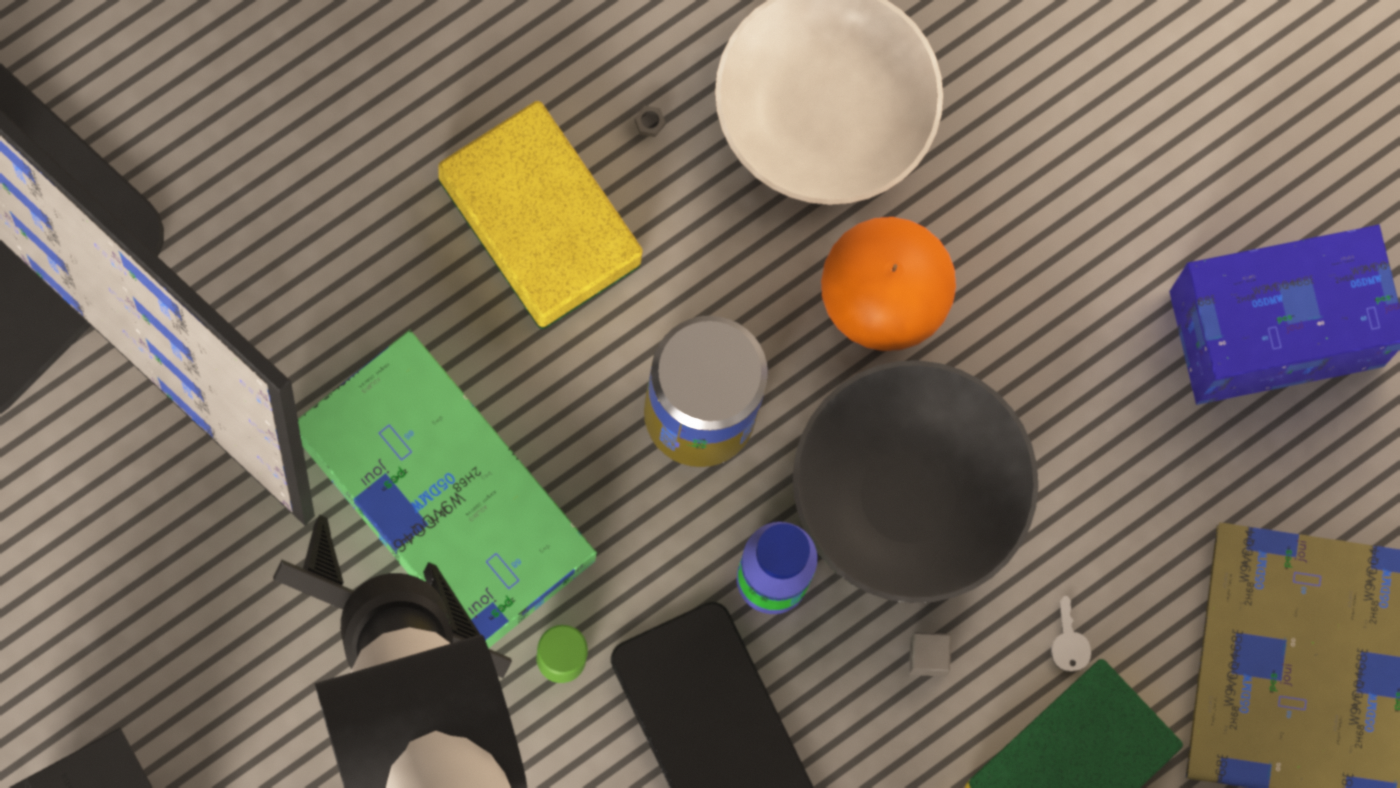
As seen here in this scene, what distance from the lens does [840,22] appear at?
113.40 inches

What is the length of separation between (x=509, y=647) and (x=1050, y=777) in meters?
0.323

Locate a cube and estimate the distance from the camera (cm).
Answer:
[930, 654], 279.5 cm

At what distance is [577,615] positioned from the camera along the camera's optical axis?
2812mm

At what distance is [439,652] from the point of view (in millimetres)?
2337

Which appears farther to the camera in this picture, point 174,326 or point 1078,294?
point 1078,294

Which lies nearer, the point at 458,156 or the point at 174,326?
the point at 174,326

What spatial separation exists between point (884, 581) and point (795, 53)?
0.327 meters

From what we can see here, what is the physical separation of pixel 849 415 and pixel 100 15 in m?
0.507

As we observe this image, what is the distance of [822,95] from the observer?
9.443 ft

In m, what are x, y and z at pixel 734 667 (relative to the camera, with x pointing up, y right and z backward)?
(-0.159, 0.020, -2.802)

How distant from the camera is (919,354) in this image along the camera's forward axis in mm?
2853

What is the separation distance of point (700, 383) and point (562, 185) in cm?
17.8

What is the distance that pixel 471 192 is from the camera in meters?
2.824

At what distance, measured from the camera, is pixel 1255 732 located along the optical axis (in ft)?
9.212

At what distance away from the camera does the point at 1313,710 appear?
281.2 cm

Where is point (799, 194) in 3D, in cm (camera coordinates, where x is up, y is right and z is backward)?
(11.8, 5.9, -283.9)
